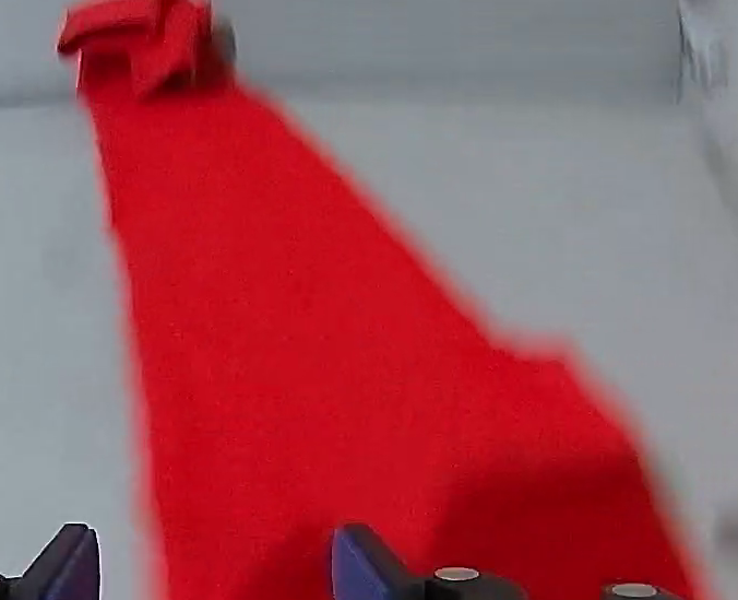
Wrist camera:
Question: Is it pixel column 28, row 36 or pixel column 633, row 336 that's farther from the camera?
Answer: Pixel column 28, row 36

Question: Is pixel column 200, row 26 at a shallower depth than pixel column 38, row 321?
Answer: No

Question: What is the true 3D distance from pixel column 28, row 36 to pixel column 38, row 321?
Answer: 33.9 centimetres

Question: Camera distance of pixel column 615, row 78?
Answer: 72.0 centimetres

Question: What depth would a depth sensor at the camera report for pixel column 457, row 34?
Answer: 68.6 centimetres

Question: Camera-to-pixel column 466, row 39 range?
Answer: 68.9 centimetres

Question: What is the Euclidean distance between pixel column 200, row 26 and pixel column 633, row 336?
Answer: 41.5 centimetres

